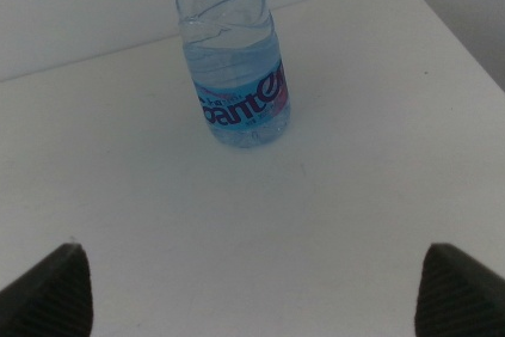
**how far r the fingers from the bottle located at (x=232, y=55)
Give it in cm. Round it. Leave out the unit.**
24

